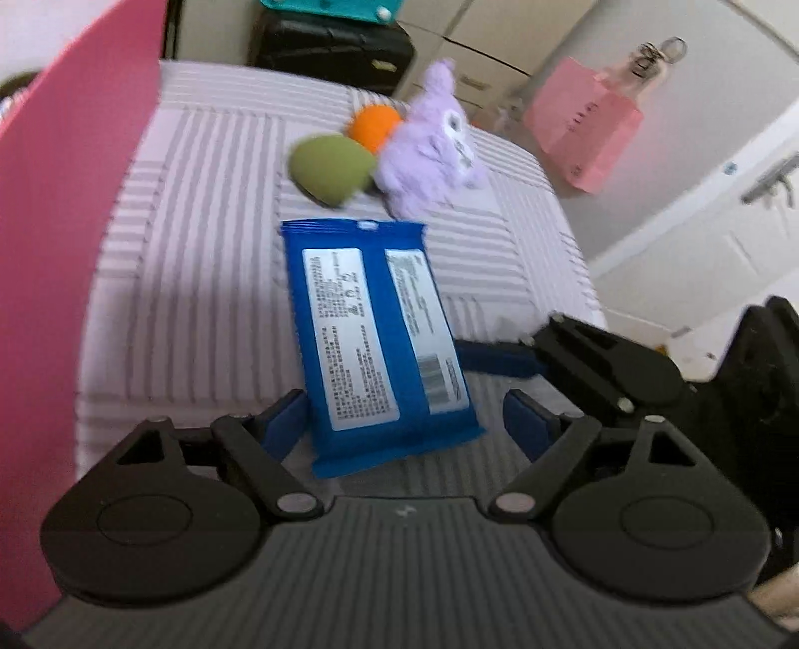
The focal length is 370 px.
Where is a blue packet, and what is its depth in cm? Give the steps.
Location: (375, 340)
Opposite edges: (299, 350), (450, 330)
Apparent size = √((450 - 299)² + (350 - 330)²) = 152 px
Actual size ≈ 7.2 cm
Distance = focal length × actual size / apparent size = 370 × 7.2 / 152 = 17.5 cm
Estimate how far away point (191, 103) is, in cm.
19.6
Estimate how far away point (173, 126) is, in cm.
18.3
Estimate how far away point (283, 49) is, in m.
0.564
